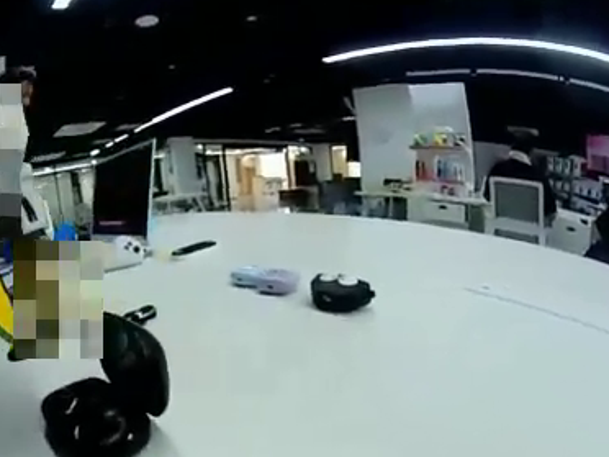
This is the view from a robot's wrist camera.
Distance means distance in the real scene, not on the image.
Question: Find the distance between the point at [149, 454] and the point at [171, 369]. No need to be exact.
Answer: 0.10 metres

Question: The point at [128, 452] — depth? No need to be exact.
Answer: 0.14 metres

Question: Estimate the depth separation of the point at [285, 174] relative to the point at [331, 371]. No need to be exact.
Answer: 5.52 metres

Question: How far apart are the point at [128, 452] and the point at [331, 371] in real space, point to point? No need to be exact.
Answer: 0.16 metres

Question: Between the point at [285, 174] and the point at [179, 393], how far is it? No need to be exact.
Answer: 5.66 metres

